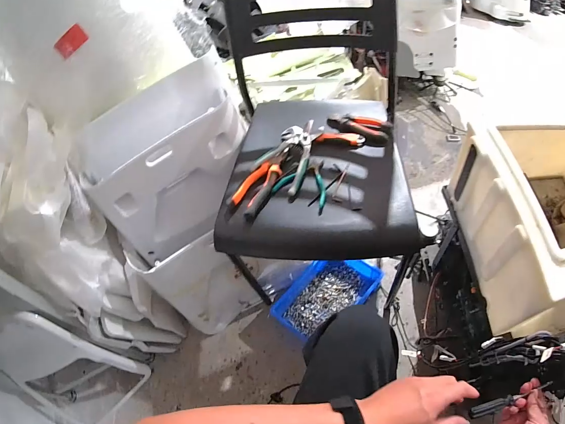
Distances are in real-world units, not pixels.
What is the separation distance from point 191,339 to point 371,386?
73.0 cm

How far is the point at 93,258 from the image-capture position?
0.610 metres

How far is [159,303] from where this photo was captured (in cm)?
79.2

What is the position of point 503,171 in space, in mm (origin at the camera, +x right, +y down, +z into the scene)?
(339, -67, 394)

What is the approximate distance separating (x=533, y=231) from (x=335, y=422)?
1.159ft

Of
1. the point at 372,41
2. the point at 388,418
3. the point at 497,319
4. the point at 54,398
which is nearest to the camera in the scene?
the point at 388,418

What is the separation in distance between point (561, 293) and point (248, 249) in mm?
549

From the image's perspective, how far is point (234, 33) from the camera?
1.991 feet

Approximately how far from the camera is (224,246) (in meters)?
0.625

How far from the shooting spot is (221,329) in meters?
0.937

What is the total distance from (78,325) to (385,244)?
72.2 centimetres

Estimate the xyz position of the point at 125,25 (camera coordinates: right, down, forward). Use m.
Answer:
(-0.344, -0.400, 0.527)

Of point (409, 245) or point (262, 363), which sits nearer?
point (409, 245)

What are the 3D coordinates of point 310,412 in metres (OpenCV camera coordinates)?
(0.024, 0.196, 0.262)

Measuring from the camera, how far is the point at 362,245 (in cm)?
56.5

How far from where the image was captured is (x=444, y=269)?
0.679 metres

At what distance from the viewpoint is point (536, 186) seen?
1.902 feet

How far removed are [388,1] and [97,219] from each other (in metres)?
0.847

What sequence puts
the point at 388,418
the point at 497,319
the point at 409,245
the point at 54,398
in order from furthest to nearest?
the point at 54,398
the point at 409,245
the point at 497,319
the point at 388,418

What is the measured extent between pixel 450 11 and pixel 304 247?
1.241 metres

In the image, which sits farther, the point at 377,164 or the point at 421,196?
the point at 421,196

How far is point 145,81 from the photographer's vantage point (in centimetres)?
64.9

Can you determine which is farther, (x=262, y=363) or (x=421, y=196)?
(x=421, y=196)
